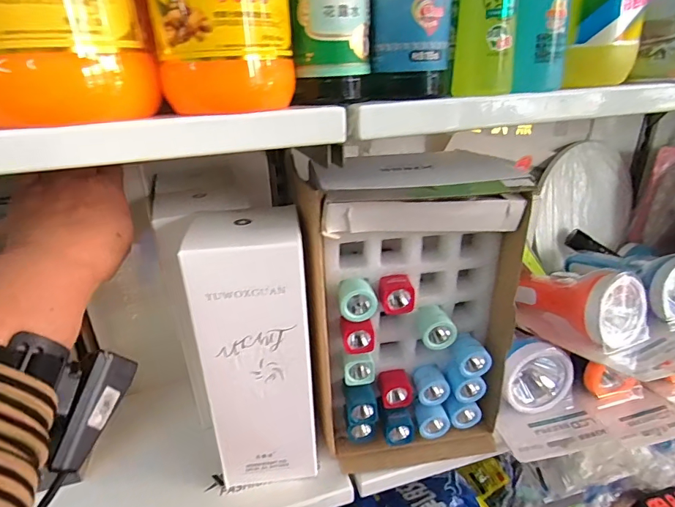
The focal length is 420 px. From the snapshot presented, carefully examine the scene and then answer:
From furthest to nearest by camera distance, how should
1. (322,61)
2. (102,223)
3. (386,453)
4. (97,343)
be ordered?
(97,343), (386,453), (102,223), (322,61)

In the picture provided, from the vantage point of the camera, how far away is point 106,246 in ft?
0.947

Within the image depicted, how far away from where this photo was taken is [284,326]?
0.316m

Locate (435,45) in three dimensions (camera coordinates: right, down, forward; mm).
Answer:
(57, -121, 245)

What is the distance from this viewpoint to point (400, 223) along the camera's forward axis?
322 mm

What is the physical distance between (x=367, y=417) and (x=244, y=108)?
28.0 cm

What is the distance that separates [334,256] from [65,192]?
8.00 inches

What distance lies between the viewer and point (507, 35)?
0.248 m

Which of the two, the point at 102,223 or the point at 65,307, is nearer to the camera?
the point at 65,307

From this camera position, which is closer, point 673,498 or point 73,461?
point 73,461

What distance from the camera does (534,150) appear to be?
613 mm

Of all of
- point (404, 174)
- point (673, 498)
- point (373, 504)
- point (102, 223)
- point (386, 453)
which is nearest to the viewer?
point (102, 223)

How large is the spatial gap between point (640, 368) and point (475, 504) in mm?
248

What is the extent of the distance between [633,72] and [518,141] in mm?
312

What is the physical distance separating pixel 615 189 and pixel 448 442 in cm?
51.8

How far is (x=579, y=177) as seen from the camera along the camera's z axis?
2.064ft

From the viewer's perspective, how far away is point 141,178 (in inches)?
15.92

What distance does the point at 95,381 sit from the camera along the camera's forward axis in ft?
0.840

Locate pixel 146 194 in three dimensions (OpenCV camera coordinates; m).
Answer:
(-0.187, -0.058, 0.408)

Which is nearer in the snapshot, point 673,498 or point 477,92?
point 477,92

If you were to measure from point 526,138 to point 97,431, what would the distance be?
1.997 feet

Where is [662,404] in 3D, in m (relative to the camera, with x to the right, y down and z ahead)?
(0.344, 0.160, 0.443)

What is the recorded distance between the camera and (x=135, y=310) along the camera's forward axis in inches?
18.35
